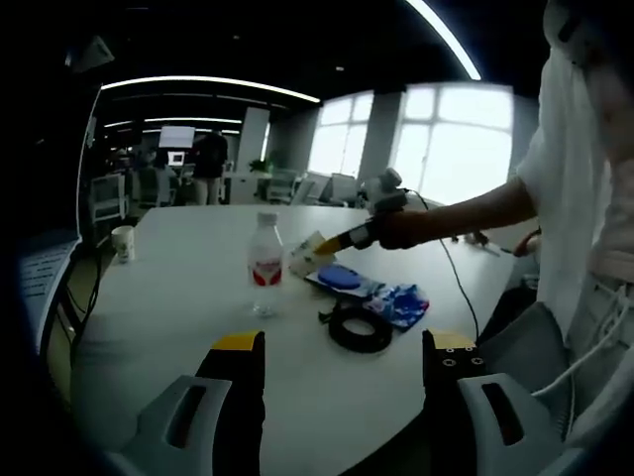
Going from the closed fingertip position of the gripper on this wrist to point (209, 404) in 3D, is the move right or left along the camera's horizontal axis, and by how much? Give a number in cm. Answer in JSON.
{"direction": "left", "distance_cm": 4.1}

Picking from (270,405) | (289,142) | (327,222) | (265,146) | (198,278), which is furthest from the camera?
(265,146)

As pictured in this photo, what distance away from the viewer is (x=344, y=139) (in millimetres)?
3717

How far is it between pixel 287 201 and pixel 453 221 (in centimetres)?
315.5

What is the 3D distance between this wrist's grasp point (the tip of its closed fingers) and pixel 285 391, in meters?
0.166

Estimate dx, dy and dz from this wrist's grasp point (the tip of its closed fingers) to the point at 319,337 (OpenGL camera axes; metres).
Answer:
(-0.028, -0.098, -0.190)

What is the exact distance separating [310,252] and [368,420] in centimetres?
29.2

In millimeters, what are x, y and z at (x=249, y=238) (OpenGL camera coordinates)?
(-293, 21, -648)

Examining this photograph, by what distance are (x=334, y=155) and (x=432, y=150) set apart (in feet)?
6.954

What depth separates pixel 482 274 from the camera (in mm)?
736

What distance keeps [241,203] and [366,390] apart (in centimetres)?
328.8

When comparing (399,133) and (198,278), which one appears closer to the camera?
(198,278)

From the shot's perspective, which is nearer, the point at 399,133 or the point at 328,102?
the point at 399,133

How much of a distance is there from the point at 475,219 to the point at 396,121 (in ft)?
10.246

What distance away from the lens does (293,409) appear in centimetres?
18.5

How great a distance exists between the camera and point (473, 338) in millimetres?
347

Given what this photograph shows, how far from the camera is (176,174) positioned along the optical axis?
90.08 inches

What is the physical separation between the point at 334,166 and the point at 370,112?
1330 mm

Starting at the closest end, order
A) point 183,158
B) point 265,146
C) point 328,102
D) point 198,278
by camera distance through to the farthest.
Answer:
point 198,278, point 183,158, point 328,102, point 265,146

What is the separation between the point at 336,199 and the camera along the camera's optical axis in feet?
8.297

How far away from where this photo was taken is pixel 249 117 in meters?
4.649

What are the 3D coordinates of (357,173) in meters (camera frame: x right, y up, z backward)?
(0.330, 1.260, -3.544)

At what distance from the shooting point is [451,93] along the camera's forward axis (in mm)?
1995

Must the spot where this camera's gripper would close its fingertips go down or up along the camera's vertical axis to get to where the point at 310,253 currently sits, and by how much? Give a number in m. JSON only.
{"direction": "up", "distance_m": 0.035}

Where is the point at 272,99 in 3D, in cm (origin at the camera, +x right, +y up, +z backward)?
(-172.6, 381.9, -437.9)

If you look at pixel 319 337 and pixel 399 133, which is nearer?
pixel 319 337

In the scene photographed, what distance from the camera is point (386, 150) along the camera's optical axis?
2947 millimetres
